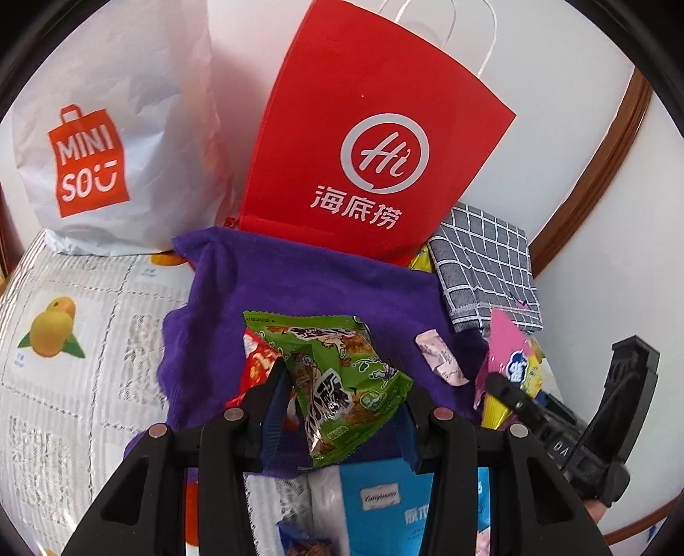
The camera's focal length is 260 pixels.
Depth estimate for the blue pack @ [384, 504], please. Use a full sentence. Along the camera's viewing axis, the blue pack @ [384, 504] is 0.12 metres out.
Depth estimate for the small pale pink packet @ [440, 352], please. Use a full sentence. Along the camera's viewing axis, the small pale pink packet @ [440, 352] is 0.27 metres out.
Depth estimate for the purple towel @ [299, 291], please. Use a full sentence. Along the camera's viewing axis, the purple towel @ [299, 291] is 0.27 metres out.
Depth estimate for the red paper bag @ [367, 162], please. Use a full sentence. Along the camera's viewing axis, the red paper bag @ [367, 162] is 0.22 metres out.
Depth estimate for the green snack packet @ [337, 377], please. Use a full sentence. Along the camera's viewing axis, the green snack packet @ [337, 377] is 0.09 metres out.
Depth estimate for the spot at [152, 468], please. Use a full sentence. Along the camera's viewing axis, the spot at [152, 468] is 0.05 metres out.
